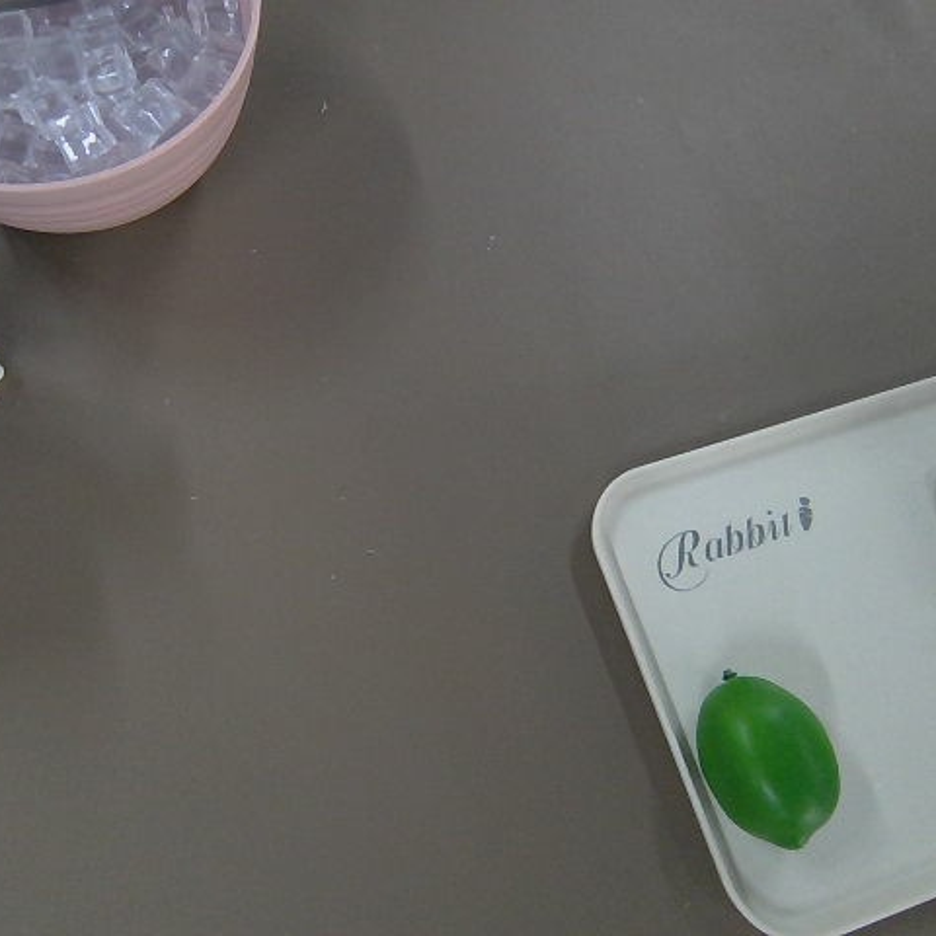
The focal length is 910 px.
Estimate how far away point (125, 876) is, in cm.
39.4
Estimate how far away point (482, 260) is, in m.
0.486
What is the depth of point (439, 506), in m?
0.447
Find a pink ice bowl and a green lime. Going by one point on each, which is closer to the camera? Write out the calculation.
Pink ice bowl: at (49, 100), depth ≈ 43.6 cm
Green lime: at (769, 757), depth ≈ 37.8 cm
Comparison: 37.8 < 43.6
Closer to the camera: green lime
